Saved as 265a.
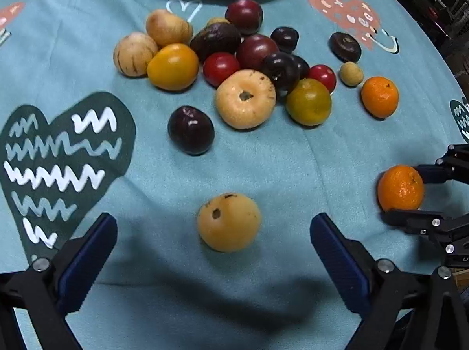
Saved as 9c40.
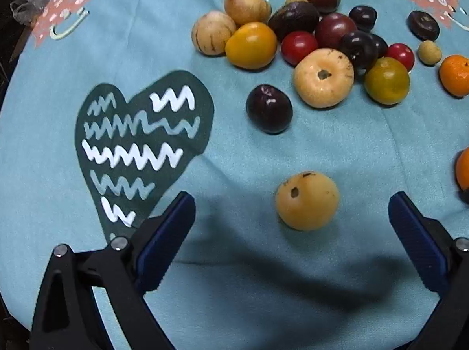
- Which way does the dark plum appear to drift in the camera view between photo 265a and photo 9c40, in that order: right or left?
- right
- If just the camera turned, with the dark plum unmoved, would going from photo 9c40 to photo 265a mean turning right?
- yes
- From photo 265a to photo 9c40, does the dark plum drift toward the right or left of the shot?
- right
